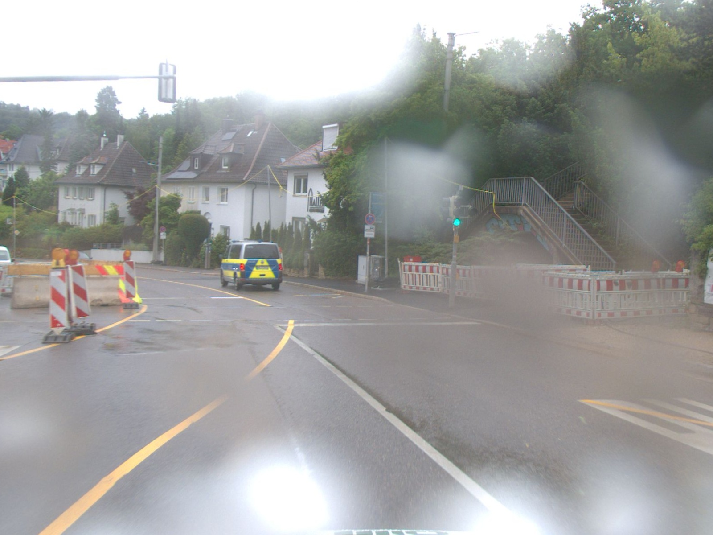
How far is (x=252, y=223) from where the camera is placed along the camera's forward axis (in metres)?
53.6

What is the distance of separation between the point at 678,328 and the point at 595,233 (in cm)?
952

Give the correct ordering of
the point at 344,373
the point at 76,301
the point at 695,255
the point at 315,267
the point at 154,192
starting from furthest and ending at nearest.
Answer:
the point at 154,192 > the point at 315,267 > the point at 695,255 > the point at 76,301 > the point at 344,373

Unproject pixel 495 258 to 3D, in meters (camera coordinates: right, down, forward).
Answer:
(5.01, -0.30, 25.96)

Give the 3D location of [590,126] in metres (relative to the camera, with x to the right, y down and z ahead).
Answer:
(9.57, -5.49, 29.42)

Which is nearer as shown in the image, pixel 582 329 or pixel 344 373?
pixel 344 373

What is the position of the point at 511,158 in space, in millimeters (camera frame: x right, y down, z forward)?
(6382, -4257, 29553)

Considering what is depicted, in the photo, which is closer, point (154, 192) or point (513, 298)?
point (513, 298)

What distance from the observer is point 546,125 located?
96.0 feet

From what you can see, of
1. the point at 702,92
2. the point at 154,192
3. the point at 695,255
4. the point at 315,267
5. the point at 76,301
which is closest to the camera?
the point at 76,301

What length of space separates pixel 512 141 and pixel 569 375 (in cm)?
2040

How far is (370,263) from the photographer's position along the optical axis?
32.2 m

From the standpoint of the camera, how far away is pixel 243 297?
84.3 feet

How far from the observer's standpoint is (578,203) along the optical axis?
26.4 m

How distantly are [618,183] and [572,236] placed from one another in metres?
2.21

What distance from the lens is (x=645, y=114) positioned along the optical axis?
26100 mm

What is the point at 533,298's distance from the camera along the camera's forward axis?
69.0ft

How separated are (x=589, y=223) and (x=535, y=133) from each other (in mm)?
5492

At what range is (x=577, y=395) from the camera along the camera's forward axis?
8632 mm

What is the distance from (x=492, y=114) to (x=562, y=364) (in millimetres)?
19603

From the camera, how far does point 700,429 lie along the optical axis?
6.97 metres

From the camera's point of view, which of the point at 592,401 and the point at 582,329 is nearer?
the point at 592,401

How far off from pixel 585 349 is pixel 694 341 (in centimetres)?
207
